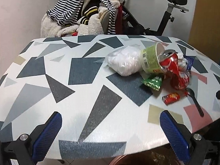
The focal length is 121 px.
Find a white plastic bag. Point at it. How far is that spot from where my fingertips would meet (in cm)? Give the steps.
Where the fingertips would meet: at (109, 108), depth ≈ 13.1 cm
White plastic bag: at (124, 62), depth ≈ 30.8 cm
Ahead = object depth − fingertip depth = 30.8 − 13.1 = 17.7 cm
Right of the fingertips ≈ 3.9 cm
Down from the fingertips ≈ -7.2 cm
Distance = √(ahead² + right² + down²) = √(17.7² + 3.9² + (-7.2)²) = 19.5 cm
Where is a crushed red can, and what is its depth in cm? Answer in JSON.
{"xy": [173, 68], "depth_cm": 24.3}
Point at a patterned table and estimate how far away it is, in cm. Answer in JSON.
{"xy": [75, 72], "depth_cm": 34.8}
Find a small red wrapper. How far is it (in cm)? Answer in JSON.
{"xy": [171, 97], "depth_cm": 26.0}
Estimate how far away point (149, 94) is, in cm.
28.4
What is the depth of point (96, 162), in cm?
54.2
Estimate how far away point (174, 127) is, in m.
0.079
